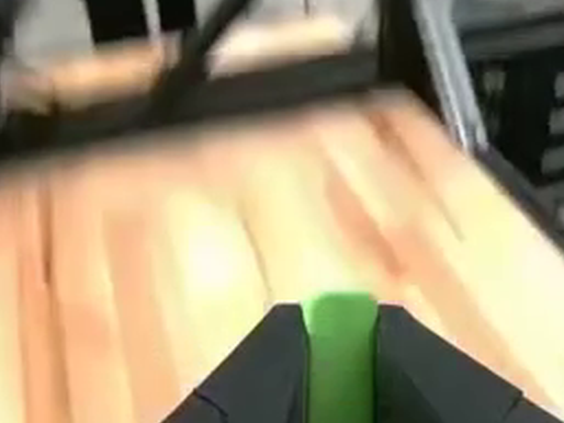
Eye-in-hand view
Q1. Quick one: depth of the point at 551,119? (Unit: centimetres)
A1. I'd say 67.4 centimetres.

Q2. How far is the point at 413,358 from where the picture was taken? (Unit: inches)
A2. Roughly 3.4 inches.

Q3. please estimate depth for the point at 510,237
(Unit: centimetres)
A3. Roughly 45.9 centimetres.

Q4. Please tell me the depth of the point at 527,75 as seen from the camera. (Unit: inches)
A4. About 25.2 inches from the camera.

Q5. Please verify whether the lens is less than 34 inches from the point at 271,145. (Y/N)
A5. Y

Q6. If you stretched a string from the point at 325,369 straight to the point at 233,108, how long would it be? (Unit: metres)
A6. It comes to 0.507 metres.

